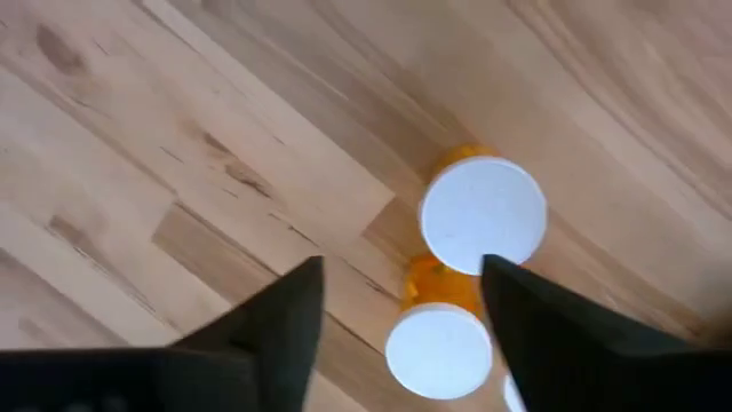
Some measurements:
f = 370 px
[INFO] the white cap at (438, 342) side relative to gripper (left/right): right
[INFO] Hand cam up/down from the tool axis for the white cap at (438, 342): down
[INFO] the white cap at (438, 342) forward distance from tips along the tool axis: 3 centimeters
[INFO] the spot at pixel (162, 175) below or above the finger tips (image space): above
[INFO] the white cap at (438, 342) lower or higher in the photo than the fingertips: lower
